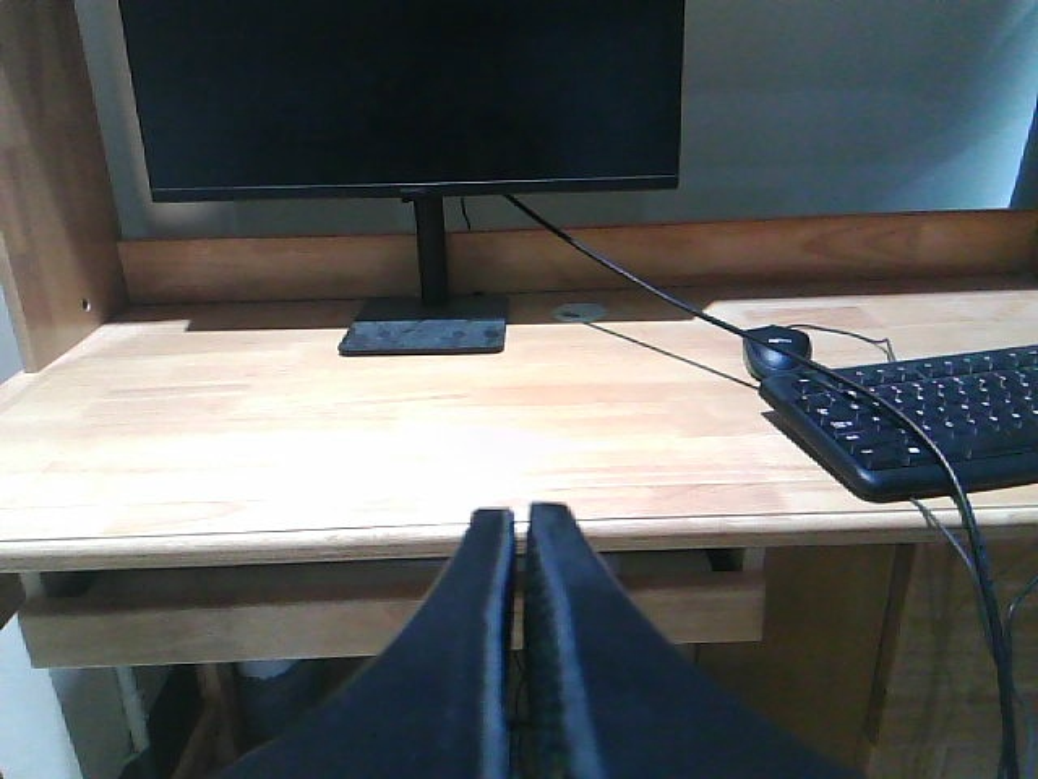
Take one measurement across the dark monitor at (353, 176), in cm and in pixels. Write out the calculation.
Actual span ≈ 53.9 cm
Edges: (150, 176), (677, 176)
Span in pixels = 677 - 150 = 527 px
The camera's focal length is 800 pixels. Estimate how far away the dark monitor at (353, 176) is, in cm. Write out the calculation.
Distance from the camera = focal length × actual span / span in pixels = 800 × 53.9 / 527 = 81.8 cm
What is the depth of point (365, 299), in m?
1.004
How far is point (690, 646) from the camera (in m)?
0.666
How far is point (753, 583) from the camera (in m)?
0.574
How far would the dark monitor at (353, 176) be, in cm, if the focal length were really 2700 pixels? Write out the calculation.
Distance from the camera = focal length × actual span / span in pixels = 2700 × 53.9 / 527 = 276.1 cm
